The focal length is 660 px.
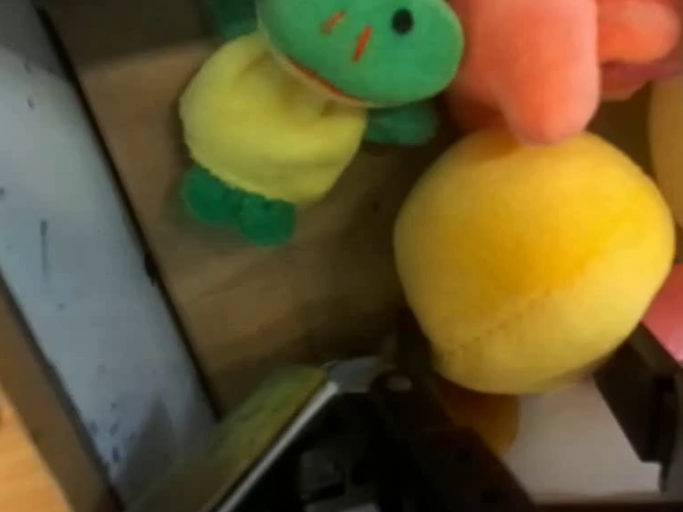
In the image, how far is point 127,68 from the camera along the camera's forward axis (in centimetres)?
15.2

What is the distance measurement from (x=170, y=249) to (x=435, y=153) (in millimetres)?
70

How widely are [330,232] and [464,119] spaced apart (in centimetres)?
4.9

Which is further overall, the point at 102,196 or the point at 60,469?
the point at 102,196

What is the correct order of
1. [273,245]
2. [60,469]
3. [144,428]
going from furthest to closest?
[273,245] > [144,428] > [60,469]

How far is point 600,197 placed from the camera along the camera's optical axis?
12.3 cm

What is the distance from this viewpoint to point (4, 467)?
83mm

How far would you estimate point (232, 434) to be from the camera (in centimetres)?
11.0

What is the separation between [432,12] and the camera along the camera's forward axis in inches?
4.54

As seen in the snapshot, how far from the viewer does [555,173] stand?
0.125 meters

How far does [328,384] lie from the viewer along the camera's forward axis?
0.390 feet

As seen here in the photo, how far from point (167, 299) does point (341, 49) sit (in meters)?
0.090

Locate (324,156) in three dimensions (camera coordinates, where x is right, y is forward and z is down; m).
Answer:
(-0.003, 0.143, -0.021)

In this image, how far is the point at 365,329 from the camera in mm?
184

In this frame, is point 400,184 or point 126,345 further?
point 400,184

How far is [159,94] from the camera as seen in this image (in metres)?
0.154

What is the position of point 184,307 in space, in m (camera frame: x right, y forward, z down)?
(-0.040, 0.175, 0.013)

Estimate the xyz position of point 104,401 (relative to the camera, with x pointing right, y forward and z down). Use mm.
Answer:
(-38, 110, 24)

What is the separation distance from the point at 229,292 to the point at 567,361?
89mm

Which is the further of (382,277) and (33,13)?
(382,277)

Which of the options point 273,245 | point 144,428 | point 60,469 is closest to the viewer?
point 60,469

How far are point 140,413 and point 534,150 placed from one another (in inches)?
3.55

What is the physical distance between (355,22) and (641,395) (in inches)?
3.50
